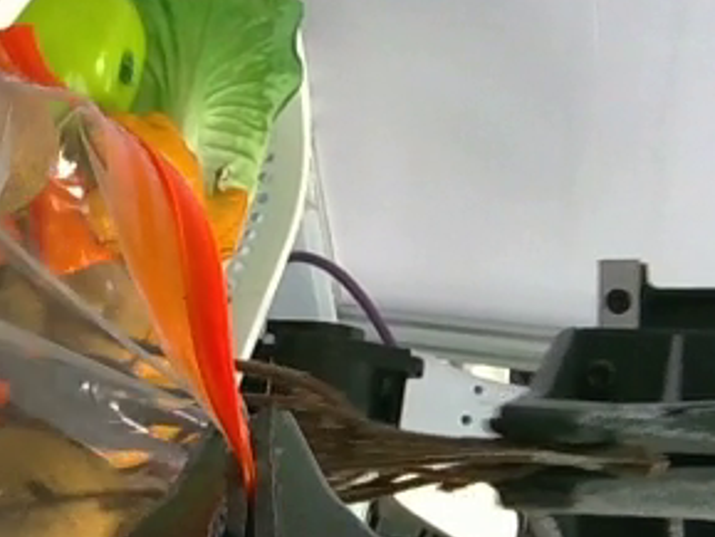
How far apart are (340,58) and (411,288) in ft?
0.77

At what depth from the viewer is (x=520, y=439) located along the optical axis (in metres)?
0.15

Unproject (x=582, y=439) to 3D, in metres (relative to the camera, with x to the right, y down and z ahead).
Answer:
(0.033, 0.026, 0.149)

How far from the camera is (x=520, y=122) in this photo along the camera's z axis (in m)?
0.74

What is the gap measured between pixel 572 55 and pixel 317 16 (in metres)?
0.18

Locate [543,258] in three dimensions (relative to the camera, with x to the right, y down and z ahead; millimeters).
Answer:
(152, -8, 828)

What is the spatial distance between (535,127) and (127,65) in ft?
1.46

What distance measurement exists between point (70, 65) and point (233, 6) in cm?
10.8

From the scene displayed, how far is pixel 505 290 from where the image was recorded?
2.824 feet

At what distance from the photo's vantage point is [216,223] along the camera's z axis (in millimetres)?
391

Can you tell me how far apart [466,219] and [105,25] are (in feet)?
1.67

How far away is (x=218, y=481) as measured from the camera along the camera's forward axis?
10.9 centimetres

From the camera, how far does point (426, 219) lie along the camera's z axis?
830 millimetres

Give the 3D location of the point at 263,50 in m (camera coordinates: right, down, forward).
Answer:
(-0.042, -0.096, 0.430)

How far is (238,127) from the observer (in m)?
0.42

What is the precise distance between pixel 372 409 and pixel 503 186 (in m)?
0.33

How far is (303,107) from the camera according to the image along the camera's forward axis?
1.750ft

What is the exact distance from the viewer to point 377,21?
71.5cm
